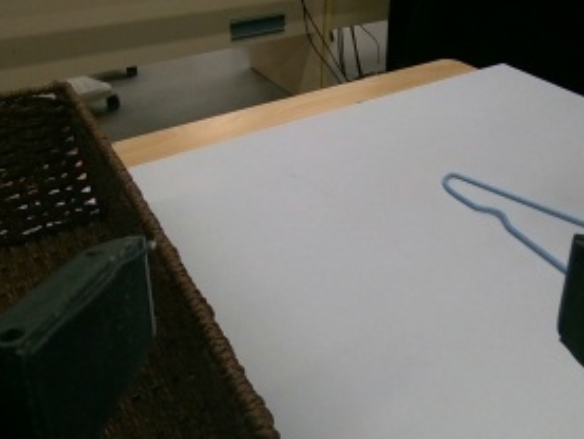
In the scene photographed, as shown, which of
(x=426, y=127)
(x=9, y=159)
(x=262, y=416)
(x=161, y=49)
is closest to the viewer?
(x=262, y=416)

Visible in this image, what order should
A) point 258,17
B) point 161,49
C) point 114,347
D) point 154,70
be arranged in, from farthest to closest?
point 154,70 → point 258,17 → point 161,49 → point 114,347

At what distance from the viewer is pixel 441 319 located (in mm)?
313

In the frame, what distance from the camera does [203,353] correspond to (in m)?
0.17

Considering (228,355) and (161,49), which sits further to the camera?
(161,49)

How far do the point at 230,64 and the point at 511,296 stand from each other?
210.0cm

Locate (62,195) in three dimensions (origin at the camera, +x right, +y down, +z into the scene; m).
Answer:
(-0.182, -0.019, 0.370)

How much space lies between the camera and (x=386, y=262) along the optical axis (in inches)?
14.07

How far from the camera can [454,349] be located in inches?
11.60

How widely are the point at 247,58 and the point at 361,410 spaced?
2.22 metres

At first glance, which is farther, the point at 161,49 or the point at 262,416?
the point at 161,49

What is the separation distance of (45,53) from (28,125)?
113.2cm

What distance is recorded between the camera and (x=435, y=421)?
10.10 inches

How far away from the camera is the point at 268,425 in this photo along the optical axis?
0.444 feet

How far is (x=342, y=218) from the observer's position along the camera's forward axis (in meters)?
0.40

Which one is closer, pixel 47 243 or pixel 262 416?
pixel 262 416

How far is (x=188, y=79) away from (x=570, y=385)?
2.04 metres

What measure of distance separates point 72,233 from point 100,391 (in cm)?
33.8

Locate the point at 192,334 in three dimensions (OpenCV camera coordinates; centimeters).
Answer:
(-3.9, 4.5, 18.0)

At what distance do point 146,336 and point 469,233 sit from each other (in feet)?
1.13

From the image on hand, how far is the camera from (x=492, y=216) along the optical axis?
0.40 metres

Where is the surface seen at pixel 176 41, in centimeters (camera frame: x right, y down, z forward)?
(-36.3, -56.0, 146.1)

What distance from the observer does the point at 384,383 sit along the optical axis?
27.6cm
